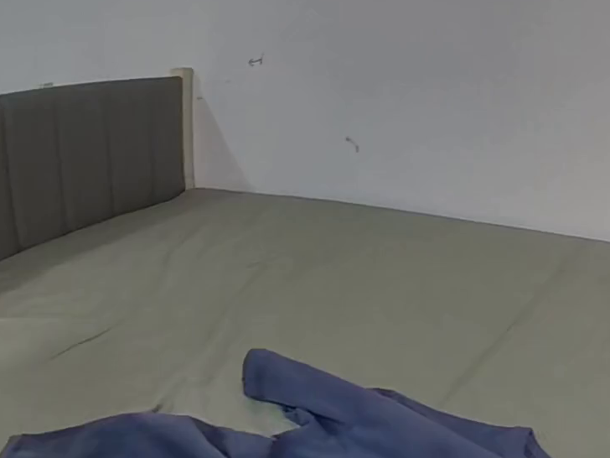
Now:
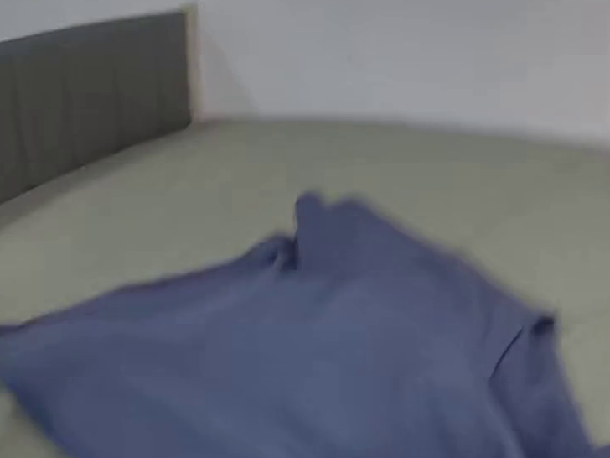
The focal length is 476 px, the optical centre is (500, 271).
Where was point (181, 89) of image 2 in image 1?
[174, 158]
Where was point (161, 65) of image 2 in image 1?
[154, 133]
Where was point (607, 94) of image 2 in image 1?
[603, 191]
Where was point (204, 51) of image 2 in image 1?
[198, 119]
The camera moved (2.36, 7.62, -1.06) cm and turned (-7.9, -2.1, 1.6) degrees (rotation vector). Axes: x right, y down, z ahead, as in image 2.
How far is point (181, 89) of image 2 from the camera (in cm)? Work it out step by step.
Match in image 1: (174, 158)
Lens distortion: too large to triangulate
Depth ≈ 112.9 cm
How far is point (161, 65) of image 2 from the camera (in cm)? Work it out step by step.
Match in image 1: (154, 133)
Lens distortion: too large to triangulate
Depth ≈ 103.3 cm
